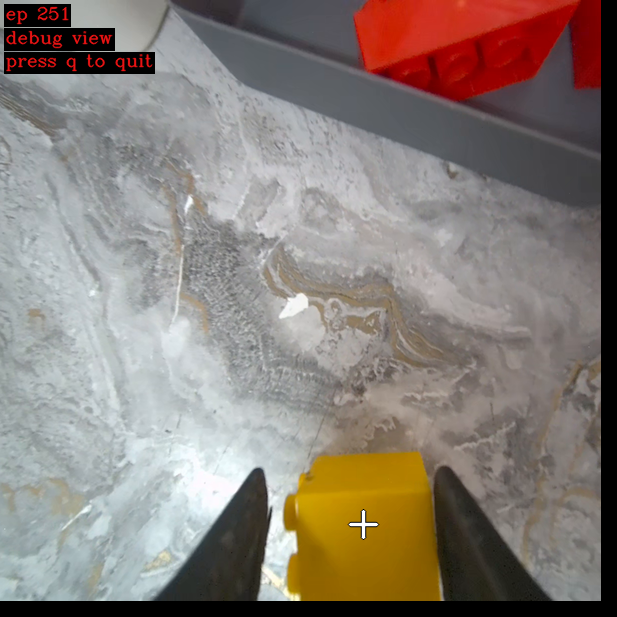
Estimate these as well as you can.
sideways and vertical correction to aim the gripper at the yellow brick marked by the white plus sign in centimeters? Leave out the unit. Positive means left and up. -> [-0.5, -0.6]
